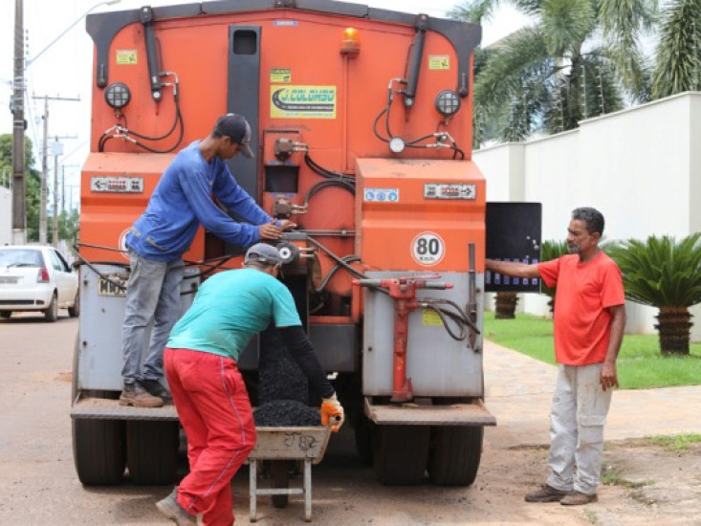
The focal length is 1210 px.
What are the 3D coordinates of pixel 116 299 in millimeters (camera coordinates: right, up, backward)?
(-1439, -226, -7444)

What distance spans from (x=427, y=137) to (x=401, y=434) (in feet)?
6.40

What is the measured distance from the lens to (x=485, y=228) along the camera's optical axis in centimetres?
770

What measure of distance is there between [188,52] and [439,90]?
1.68 metres

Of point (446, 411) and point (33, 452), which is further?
point (33, 452)

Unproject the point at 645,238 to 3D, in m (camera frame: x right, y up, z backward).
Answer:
(4.84, 0.40, -19.95)

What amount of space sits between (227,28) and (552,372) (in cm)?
849

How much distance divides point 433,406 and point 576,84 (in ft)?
78.9

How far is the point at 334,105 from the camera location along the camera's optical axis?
26.3 feet

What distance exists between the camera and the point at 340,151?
8000 mm

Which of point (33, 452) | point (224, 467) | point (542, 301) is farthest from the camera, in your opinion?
point (542, 301)

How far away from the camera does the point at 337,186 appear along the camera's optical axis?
7.97m

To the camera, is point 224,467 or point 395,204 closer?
point 224,467

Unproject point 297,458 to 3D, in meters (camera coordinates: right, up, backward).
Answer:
(-0.30, -1.10, -6.80)

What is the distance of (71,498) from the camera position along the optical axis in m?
7.61

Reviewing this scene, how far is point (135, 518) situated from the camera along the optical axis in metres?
7.05

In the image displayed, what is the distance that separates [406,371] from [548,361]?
964 centimetres

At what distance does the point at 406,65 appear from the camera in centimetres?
806

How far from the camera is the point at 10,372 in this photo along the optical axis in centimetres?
1523

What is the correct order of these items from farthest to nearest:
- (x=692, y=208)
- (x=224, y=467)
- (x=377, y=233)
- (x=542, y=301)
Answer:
(x=542, y=301) → (x=692, y=208) → (x=377, y=233) → (x=224, y=467)

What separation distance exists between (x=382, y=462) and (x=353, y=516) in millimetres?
882

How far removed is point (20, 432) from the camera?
10388mm
